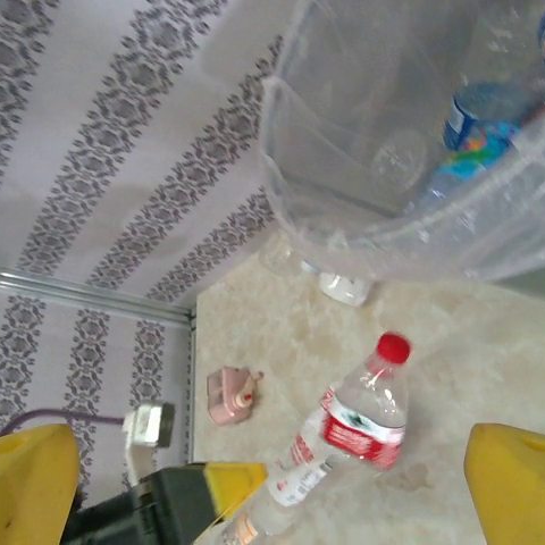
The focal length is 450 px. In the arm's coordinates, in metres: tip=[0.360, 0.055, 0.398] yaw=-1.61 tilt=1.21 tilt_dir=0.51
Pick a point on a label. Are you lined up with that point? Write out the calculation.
Label: at (349, 430)
Spot straight below the gripper: right of the picture
Gap right in the picture ≈ -0.272 m
Gap up in the picture ≈ 0.059 m
Picture right, in the arm's axes = (cos(yaw), sin(yaw)) = (cos(-1.61), sin(-1.61)) = (-0.039, -0.999)
Picture up, in the arm's axes = (-sin(yaw), cos(yaw)) = (0.999, -0.039)
Move = gap right × picture right + gap up × picture up = -0.272 × (-0.039, -0.999) + 0.059 × (0.999, -0.039) = (0.070, 0.269) m
New position = tip + move = (0.360, 0.055) + (0.070, 0.269) = (0.430, 0.324) m
Distance to move = √(0.070² + 0.269²) = 0.278 m
Lined up (within 0.02 m)? 0.278 ≥ 0.02, so no
